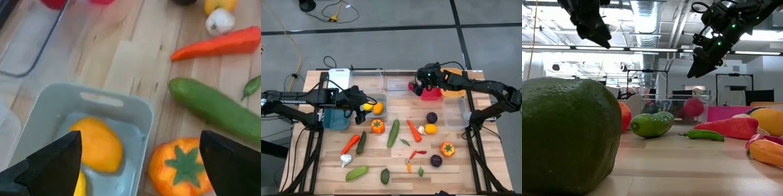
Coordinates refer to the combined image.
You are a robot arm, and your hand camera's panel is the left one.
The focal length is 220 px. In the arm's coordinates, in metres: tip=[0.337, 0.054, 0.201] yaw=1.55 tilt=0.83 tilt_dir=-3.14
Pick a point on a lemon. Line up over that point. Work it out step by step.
Lemon: at (98, 144)
Going straight down, the gripper lands at: (134, 185)
Error right in the picture ≈ -0.042 m
Error up in the picture ≈ 0.044 m
Picture right, in the arm's axes = (cos(yaw), sin(yaw)) = (cos(1.55), sin(1.55)) = (0.021, 1.000)
Picture up, in the arm's axes = (-sin(yaw), cos(yaw)) = (-1.000, 0.021)
Move = error right × picture right + error up × picture up = -0.042 × (0.021, 1.000) + 0.044 × (-1.000, 0.021) = (-0.045, -0.041) m
New position = tip + move = (0.337, 0.054) + (-0.045, -0.041) = (0.292, 0.013) m
Length of the move = √((-0.045)² + (-0.041)²) = 0.061 m
Lined up already (within 0.02 m)? 0.061 ≥ 0.02, so no
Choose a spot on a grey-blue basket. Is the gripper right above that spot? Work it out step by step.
Grey-blue basket: at (132, 108)
Going straight down, the gripper lands at: (134, 185)
Error right in the picture ≈ 0.000 m
Error up in the picture ≈ 0.089 m
Picture right, in the arm's axes = (cos(yaw), sin(yaw)) = (cos(1.55), sin(1.55)) = (0.021, 1.000)
Picture up, in the arm's axes = (-sin(yaw), cos(yaw)) = (-1.000, 0.021)
Move = error right × picture right + error up × picture up = 0.000 × (0.021, 1.000) + 0.089 × (-1.000, 0.021) = (-0.089, 0.002) m
New position = tip + move = (0.337, 0.054) + (-0.089, 0.002) = (0.248, 0.056) m
Length of the move = √((-0.089)² + 0.002²) = 0.089 m
Lined up (within 0.02 m)? 0.089 ≥ 0.02, so no
